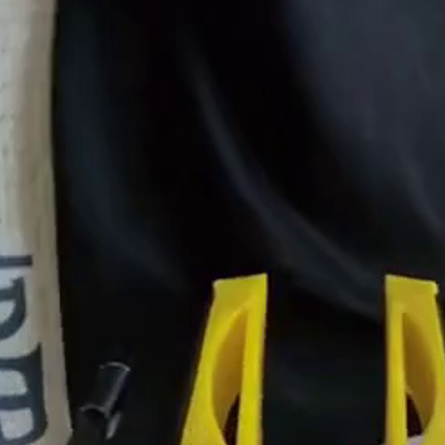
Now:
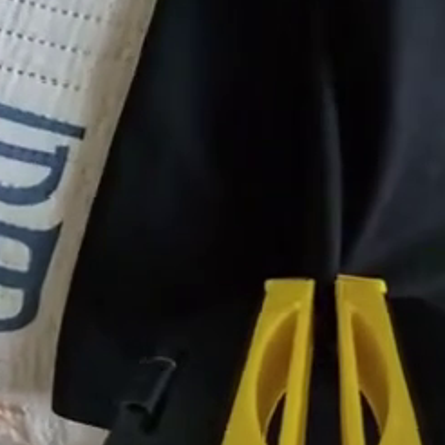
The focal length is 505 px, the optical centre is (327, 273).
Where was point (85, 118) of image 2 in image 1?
[27, 246]
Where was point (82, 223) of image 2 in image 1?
[58, 338]
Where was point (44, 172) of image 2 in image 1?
[9, 306]
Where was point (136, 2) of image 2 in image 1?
[32, 123]
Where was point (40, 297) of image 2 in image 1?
[45, 409]
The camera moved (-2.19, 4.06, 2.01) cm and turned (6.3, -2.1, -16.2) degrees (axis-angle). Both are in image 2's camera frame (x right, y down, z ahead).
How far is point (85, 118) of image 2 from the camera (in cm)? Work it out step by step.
Match in image 1: (27, 246)
Lens distortion: too large to triangulate
Depth by eye ≈ 19.9 cm
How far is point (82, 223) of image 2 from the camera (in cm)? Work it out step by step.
Match in image 1: (58, 338)
Lens distortion: too large to triangulate
Depth by eye ≈ 20.5 cm
